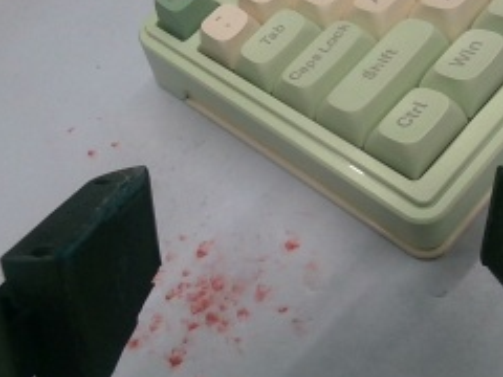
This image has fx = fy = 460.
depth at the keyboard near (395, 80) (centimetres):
12.4
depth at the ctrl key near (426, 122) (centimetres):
11.5
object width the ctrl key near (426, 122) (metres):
0.022
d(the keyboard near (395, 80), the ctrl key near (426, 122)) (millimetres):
17
